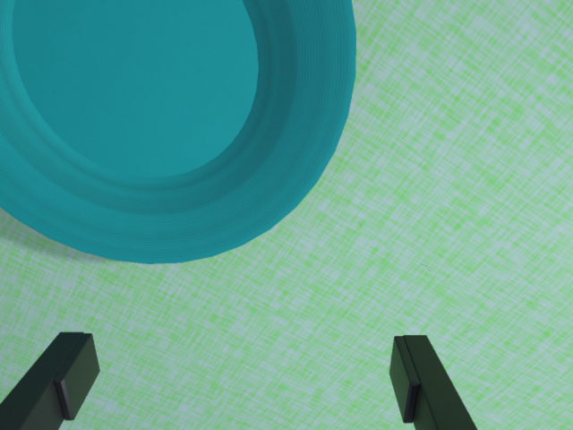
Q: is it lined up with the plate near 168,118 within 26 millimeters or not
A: nope
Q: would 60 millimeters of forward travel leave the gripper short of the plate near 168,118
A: yep
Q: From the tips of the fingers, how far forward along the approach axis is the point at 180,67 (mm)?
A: 103 millimeters
